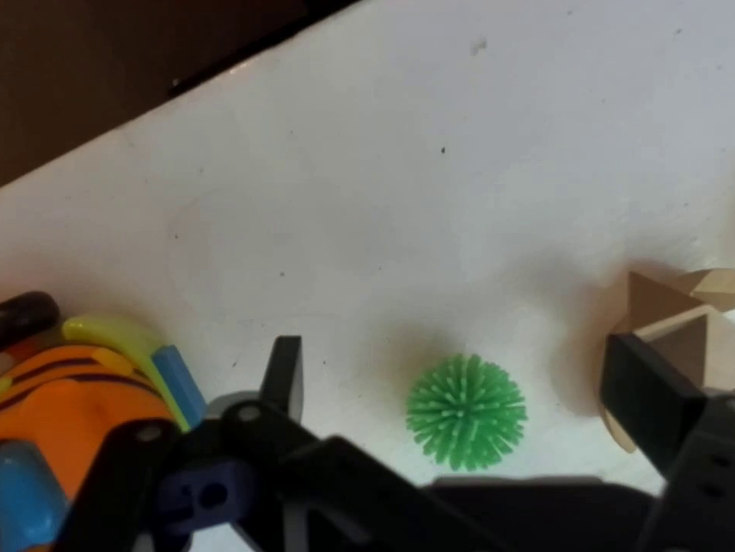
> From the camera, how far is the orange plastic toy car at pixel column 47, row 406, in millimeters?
133mm
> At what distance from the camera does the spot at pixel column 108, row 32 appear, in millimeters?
982mm
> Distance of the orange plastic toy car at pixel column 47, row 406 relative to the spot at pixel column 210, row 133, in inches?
4.0in
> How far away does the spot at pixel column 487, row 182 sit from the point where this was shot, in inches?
8.0in
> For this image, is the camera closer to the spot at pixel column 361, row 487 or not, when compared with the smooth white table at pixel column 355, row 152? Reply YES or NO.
YES
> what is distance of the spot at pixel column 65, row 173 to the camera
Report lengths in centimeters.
18.7cm
